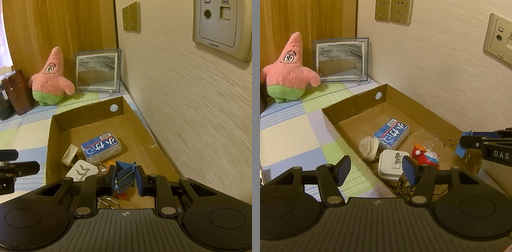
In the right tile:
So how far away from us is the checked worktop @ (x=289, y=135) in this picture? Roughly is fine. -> 325 mm
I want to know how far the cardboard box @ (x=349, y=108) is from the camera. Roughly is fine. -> 373 mm
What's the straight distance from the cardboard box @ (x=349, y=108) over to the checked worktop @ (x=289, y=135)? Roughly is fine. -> 182 mm
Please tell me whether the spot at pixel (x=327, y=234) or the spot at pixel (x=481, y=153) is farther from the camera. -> The spot at pixel (x=481, y=153)
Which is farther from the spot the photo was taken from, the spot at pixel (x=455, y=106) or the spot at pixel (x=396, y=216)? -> The spot at pixel (x=455, y=106)
